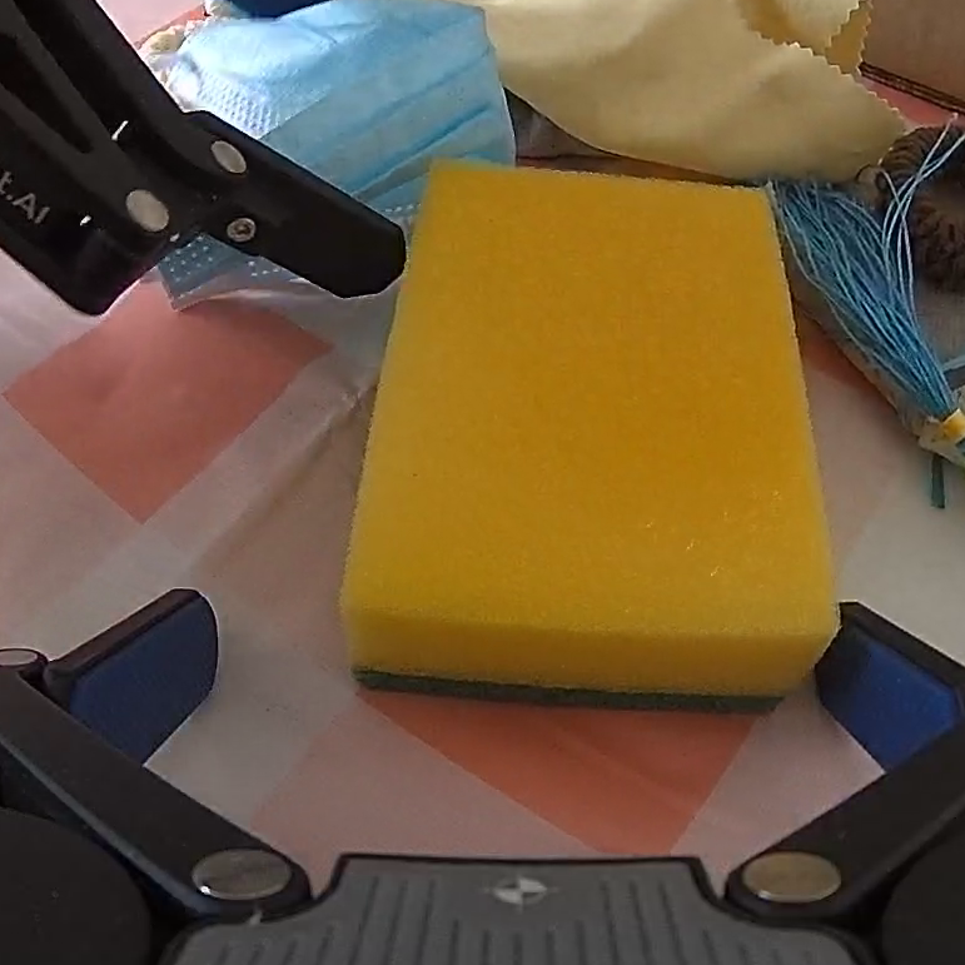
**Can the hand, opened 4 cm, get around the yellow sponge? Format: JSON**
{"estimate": false}

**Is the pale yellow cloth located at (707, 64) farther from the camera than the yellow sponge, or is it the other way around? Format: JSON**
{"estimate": "pale yellow cloth"}

